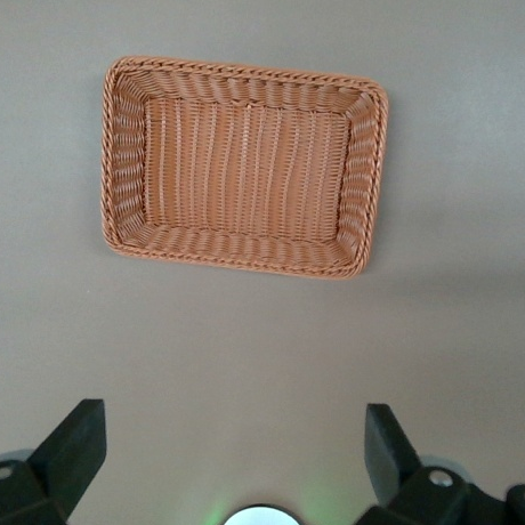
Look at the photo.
Estimate the empty brown wicker basket's real width, not how big it looks in the image. A rough figure will do.

24 cm

What's the span of the empty brown wicker basket along its longest direction? A rough figure will do.

34 cm

How much distance separates the camera from the empty brown wicker basket? A rough figure will do.

52 cm

